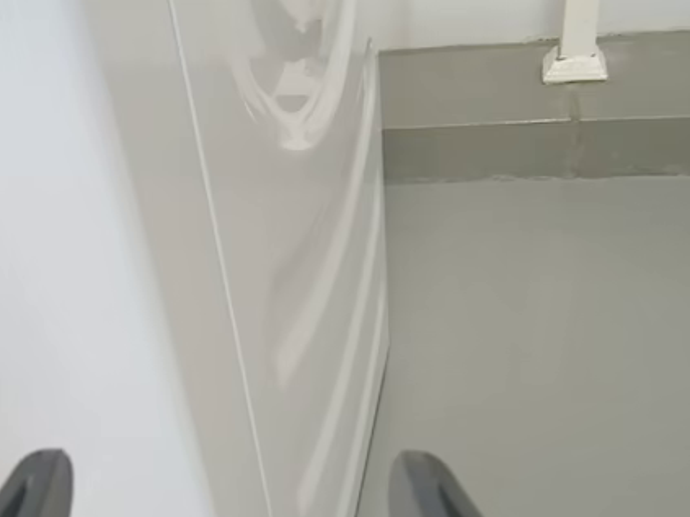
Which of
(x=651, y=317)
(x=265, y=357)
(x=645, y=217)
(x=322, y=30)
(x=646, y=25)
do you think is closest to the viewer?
(x=265, y=357)

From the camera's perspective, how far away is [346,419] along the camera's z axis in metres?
0.508

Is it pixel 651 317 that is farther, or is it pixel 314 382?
pixel 651 317

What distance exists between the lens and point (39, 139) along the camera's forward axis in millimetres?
187

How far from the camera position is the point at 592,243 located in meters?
0.867

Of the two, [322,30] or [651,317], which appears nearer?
[322,30]

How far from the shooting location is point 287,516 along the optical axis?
0.360m

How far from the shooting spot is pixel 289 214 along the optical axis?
13.58 inches

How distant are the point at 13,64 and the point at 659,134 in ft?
2.803

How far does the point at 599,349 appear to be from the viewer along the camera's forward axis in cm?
72.9

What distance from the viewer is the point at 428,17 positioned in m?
1.036

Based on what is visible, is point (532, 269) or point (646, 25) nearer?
point (532, 269)

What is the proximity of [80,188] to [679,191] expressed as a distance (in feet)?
2.786

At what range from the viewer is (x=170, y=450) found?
24.1 cm

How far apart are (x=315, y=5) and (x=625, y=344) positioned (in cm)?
47.1

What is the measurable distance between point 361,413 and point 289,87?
29.1 cm

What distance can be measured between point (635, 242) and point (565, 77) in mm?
224

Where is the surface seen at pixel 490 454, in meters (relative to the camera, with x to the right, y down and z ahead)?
(0.110, 0.153, 0.629)

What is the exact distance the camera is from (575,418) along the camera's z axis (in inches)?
25.99

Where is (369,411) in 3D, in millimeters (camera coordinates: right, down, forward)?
(18, 119, 615)

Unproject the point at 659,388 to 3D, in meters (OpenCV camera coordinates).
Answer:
(0.249, 0.107, 0.681)

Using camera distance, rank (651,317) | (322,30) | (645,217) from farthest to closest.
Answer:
(645,217) > (651,317) > (322,30)

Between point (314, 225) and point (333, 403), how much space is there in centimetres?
12.1
